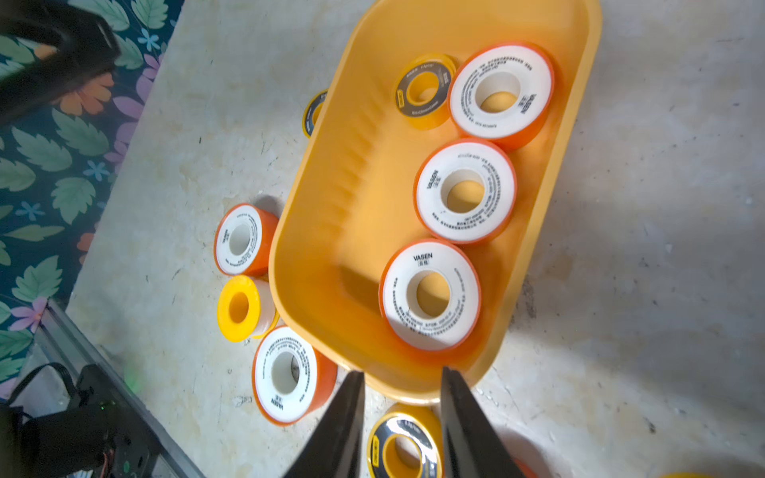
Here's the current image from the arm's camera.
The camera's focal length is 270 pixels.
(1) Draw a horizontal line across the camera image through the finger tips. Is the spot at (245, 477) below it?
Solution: yes
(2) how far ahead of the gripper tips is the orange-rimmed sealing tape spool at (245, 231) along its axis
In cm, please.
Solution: around 18.5 centimeters
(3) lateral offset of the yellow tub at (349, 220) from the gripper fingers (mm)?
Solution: left 40 millimeters
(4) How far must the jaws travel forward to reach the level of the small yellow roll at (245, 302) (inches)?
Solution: around 5.6 inches
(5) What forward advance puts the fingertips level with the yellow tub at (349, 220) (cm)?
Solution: around 15.5 centimeters
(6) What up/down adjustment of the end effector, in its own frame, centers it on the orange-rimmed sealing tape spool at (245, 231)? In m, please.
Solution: down 0.034 meters
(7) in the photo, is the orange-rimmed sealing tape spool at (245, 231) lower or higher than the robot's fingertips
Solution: higher
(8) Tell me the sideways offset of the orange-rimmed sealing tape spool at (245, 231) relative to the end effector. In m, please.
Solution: left 0.155 meters
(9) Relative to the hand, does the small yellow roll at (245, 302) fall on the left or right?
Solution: left
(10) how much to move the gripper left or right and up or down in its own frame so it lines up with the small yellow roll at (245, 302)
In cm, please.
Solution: left 14.5 centimeters, down 8.5 centimeters
